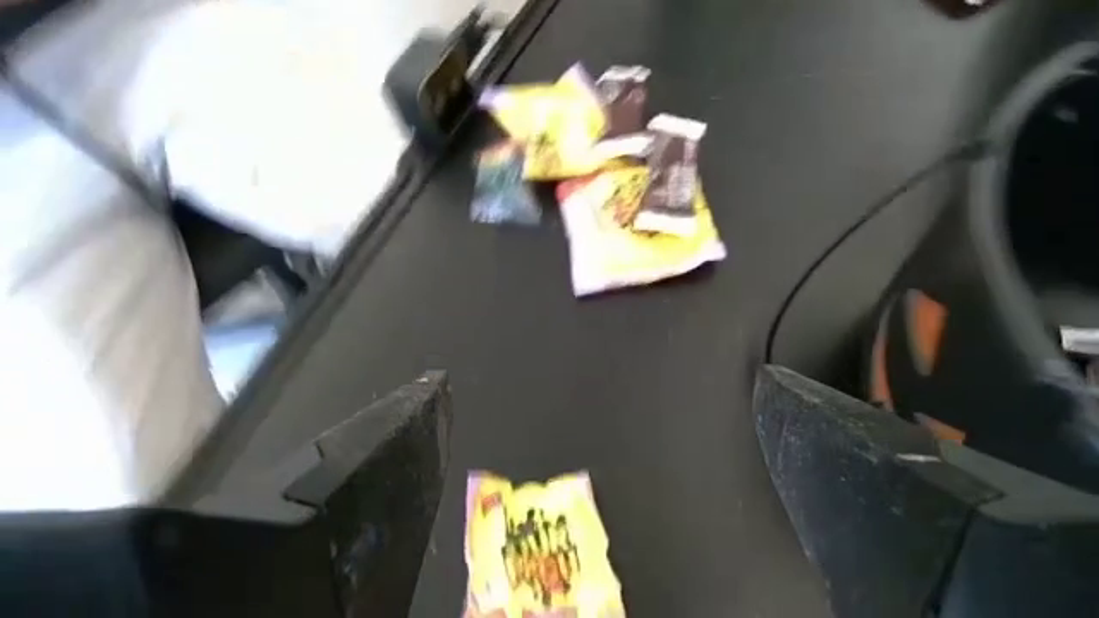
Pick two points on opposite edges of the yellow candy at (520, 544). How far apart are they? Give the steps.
Physical size ≈ 6.2 cm
Endpoints: (466, 544), (608, 544)
Size in pixels = 608 - 466 = 142 px
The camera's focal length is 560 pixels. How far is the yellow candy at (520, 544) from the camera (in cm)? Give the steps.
Distance = focal length · physical size / size in pixels = 560 · 6.2 / 142 = 24.5 cm
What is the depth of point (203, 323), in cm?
63.2
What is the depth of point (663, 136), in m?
0.31
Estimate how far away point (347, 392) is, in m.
0.29
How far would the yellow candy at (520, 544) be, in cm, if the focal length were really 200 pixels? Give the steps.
Distance = focal length · physical size / size in pixels = 200 · 6.2 / 142 = 8.7 cm
